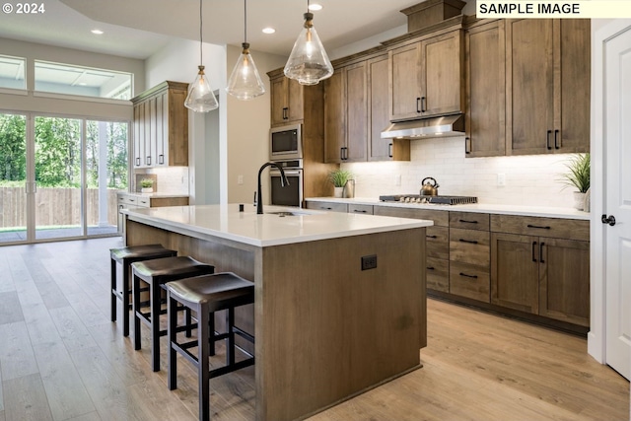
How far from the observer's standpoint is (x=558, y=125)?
3.40 m

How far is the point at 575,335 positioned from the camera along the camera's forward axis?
3.14 meters

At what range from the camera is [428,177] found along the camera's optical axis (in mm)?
4684

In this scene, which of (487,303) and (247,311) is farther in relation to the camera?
(487,303)

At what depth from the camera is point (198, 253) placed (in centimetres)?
346

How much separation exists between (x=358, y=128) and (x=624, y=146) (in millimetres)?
3119

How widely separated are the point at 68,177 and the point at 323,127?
208 inches

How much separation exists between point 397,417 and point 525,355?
1.21 meters

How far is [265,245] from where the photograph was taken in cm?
191

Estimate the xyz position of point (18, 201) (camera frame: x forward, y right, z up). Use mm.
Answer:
(7598, -5211, 156)

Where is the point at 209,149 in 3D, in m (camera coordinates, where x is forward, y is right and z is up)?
(7.17, -1.75, 1.01)

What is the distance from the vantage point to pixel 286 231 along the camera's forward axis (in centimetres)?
221

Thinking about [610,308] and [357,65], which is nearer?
[610,308]

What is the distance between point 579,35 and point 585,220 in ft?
4.59

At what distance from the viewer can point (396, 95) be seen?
4.68 metres

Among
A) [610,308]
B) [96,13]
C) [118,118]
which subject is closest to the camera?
[610,308]

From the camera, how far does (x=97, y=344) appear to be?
3023 millimetres

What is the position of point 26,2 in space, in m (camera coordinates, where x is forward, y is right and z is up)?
(5.84, -3.90, 2.81)

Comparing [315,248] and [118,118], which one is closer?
[315,248]

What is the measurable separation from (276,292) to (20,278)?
14.7 ft

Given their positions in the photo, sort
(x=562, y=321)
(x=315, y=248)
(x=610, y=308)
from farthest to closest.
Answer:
(x=562, y=321)
(x=610, y=308)
(x=315, y=248)

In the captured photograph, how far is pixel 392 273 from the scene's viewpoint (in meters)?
2.48

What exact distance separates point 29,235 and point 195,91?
5.97 metres
